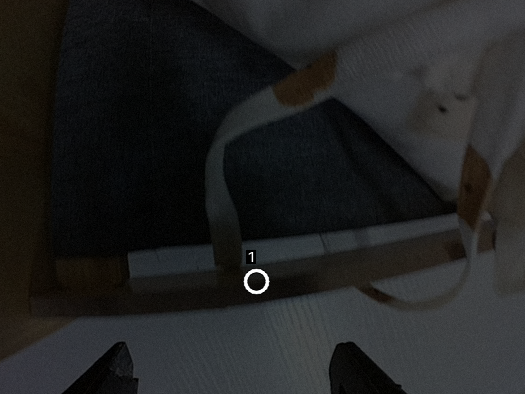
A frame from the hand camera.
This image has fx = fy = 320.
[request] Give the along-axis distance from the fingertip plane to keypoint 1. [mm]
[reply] 30mm
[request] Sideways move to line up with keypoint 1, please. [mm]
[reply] Right: 7mm
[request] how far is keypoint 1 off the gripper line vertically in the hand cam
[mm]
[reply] Up: 10mm
